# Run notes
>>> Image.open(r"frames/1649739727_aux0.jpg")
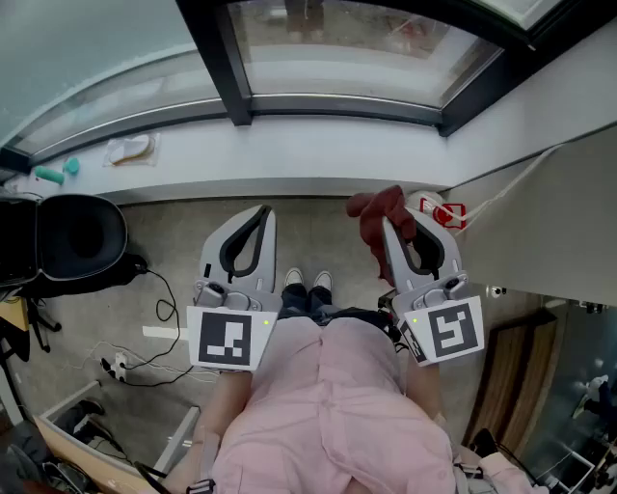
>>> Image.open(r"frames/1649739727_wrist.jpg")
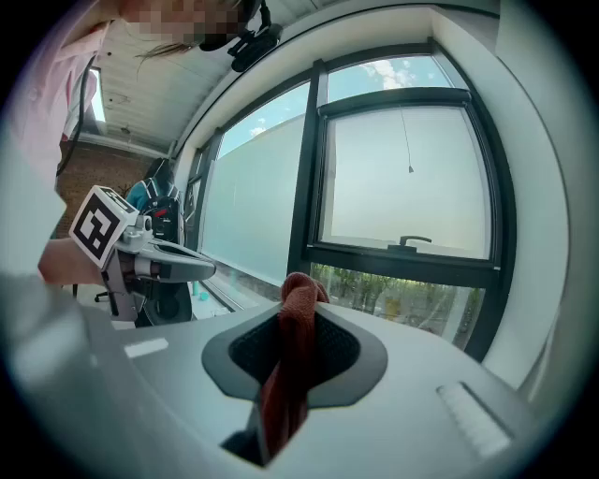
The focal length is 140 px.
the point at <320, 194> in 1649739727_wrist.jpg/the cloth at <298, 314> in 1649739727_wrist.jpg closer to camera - the cloth at <298, 314> in 1649739727_wrist.jpg
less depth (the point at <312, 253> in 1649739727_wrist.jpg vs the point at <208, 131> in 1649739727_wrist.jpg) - the point at <312, 253> in 1649739727_wrist.jpg
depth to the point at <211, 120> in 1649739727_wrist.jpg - 152.4 centimetres
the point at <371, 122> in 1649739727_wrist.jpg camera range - 61.1 centimetres
